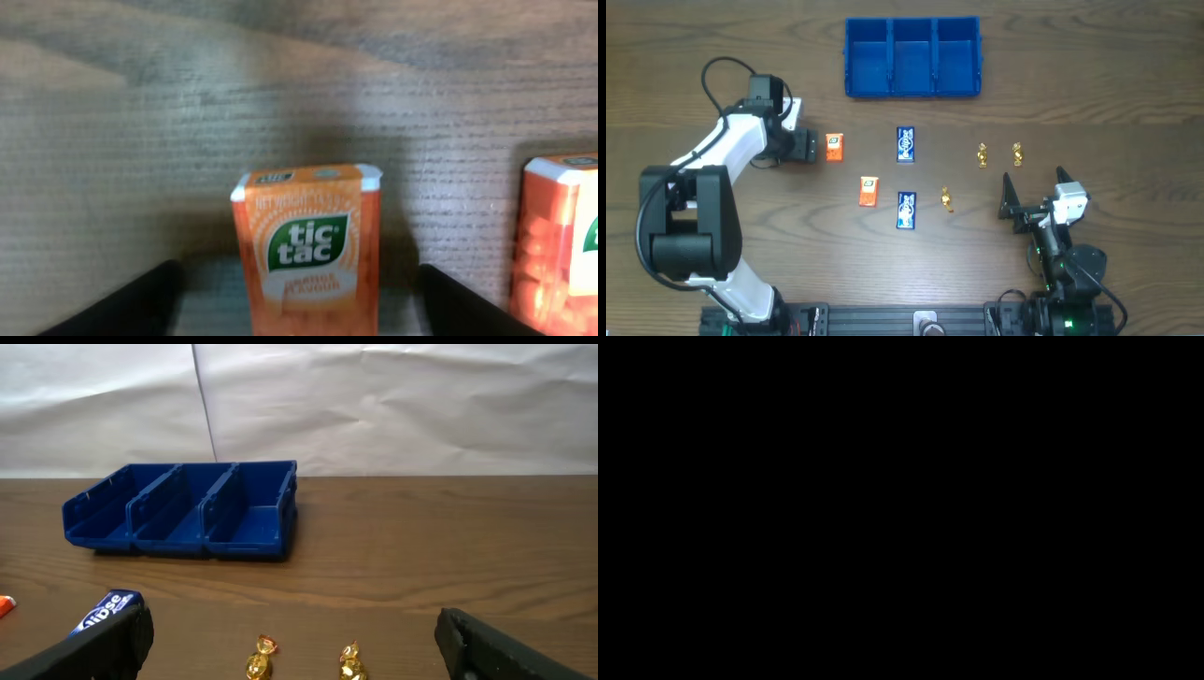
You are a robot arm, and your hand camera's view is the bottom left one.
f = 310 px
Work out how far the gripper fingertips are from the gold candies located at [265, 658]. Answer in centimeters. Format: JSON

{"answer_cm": 19.1}

